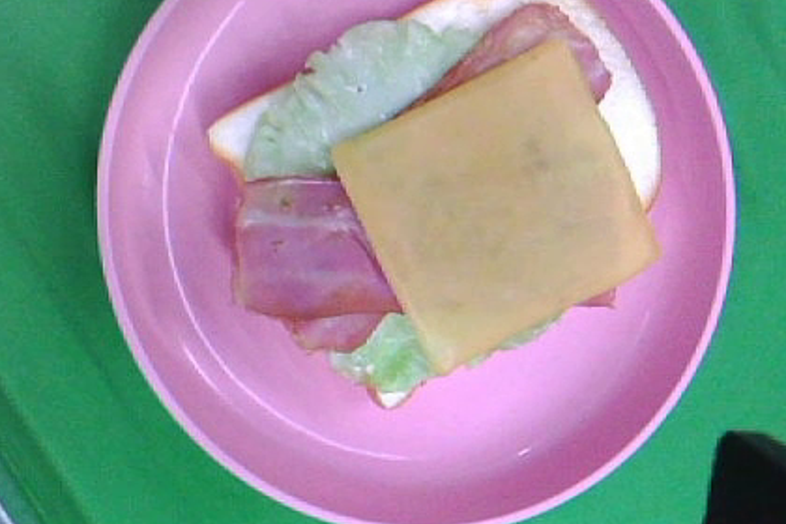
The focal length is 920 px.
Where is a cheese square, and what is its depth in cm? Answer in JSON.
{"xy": [496, 203], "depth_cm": 29.5}
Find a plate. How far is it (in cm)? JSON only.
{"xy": [500, 440], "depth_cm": 32.4}
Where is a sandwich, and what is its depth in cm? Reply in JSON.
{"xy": [451, 178], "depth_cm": 29.2}
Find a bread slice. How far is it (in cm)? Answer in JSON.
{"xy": [472, 6], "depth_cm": 30.1}
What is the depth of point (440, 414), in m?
0.324
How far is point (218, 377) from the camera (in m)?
0.303
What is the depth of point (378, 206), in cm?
28.9
